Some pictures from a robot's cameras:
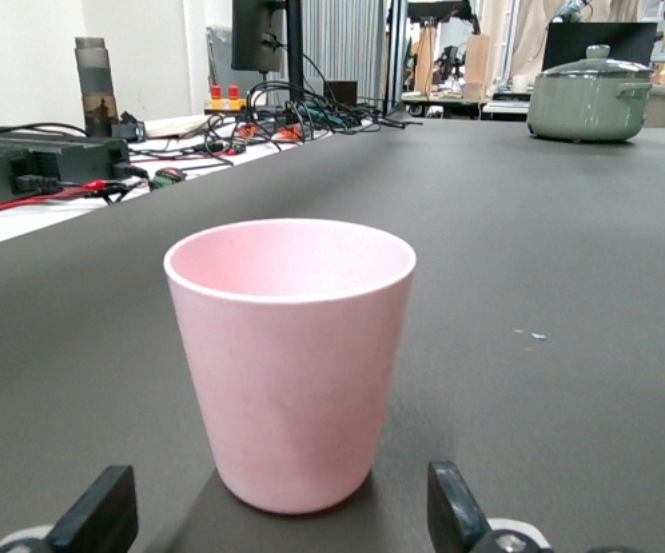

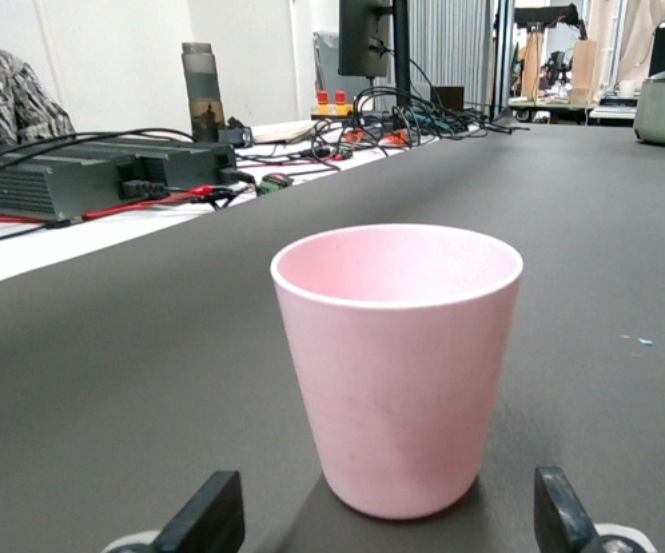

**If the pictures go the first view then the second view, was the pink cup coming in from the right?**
no

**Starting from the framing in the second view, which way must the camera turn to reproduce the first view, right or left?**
right

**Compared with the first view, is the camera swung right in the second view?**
no

